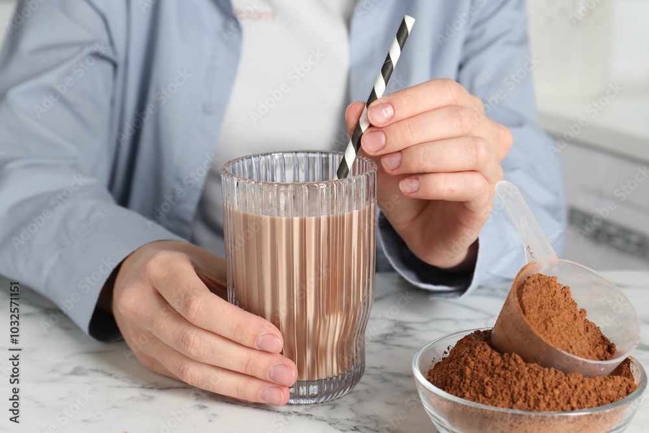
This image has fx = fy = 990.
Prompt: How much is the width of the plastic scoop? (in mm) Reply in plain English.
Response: 68 millimetres wide.

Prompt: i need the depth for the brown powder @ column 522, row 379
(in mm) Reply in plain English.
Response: About 480 millimetres from the camera.

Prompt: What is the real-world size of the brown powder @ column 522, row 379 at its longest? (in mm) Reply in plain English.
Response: About 98 millimetres.

